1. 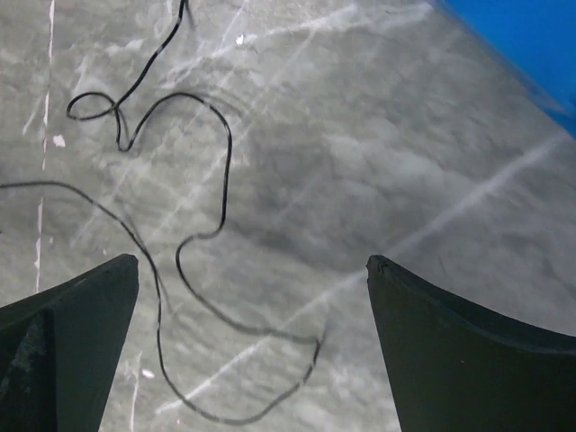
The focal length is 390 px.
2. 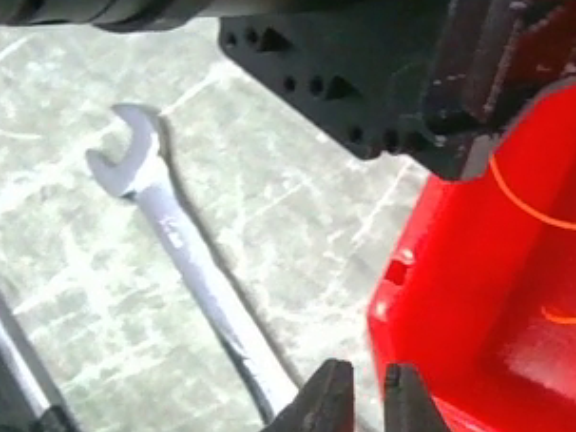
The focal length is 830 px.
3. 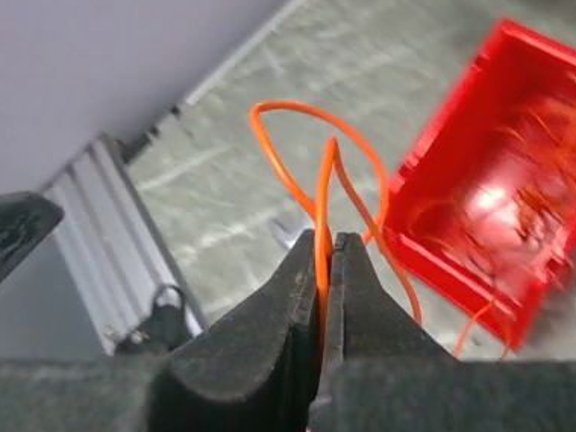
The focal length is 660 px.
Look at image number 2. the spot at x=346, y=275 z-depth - 34 cm
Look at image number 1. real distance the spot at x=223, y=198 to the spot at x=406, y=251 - 8 cm
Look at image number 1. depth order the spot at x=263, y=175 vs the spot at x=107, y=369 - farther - the spot at x=263, y=175
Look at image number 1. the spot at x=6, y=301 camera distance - 25 cm
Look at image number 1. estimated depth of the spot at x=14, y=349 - 7 cm
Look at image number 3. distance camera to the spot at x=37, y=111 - 62 cm
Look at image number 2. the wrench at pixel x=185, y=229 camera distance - 38 cm
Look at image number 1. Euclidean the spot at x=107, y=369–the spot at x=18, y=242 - 15 cm
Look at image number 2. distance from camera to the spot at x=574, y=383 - 28 cm
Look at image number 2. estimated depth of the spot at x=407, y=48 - 14 cm
